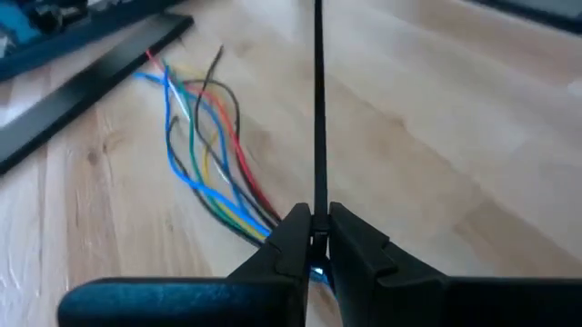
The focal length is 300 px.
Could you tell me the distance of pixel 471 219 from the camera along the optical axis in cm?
13.2

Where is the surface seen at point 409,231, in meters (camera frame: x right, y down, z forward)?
(0.053, 0.030, 0.134)

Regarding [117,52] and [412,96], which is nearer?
[412,96]

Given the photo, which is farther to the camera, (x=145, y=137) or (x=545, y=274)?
(x=145, y=137)

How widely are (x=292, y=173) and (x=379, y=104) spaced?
7.1 cm

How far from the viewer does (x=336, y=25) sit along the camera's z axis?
24.5cm

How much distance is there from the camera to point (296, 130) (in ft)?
0.60

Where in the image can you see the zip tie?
(318, 109)

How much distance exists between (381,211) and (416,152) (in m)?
0.04

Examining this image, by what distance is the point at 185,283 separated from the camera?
34 millimetres

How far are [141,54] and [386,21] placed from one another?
0.22 metres

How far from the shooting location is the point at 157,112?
22.4 centimetres

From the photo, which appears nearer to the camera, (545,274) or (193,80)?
(545,274)

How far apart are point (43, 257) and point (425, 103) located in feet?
0.79

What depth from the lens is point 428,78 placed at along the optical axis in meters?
0.19

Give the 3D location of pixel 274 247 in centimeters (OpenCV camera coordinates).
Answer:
(-0.5, 1.9, 7.0)

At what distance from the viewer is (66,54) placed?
32.5 cm

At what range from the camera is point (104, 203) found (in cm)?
18.0
